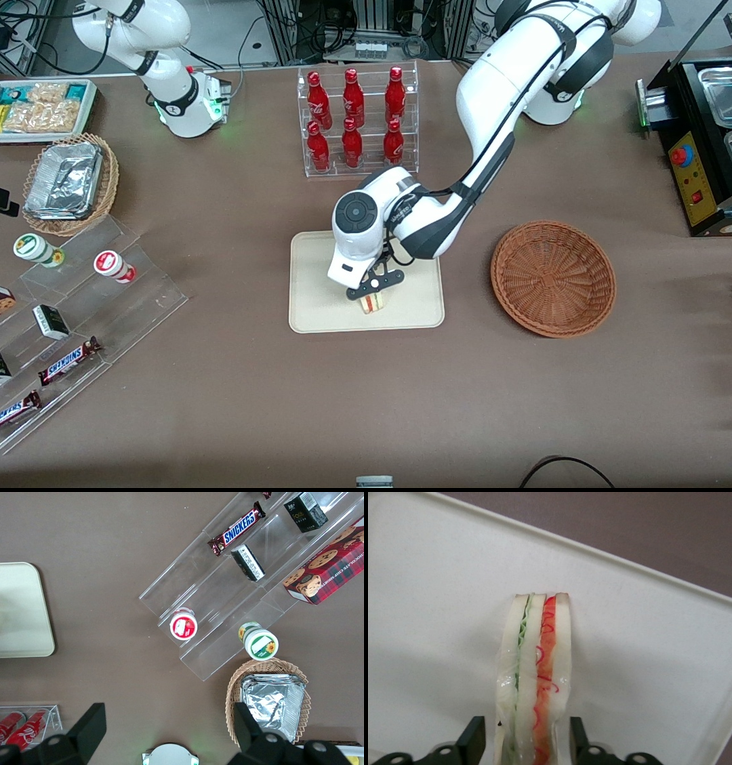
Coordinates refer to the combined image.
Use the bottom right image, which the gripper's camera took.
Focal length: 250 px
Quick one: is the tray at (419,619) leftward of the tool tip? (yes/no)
Yes.
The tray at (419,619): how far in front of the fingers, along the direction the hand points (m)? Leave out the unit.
0.070
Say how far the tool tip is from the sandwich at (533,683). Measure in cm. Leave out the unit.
3.5
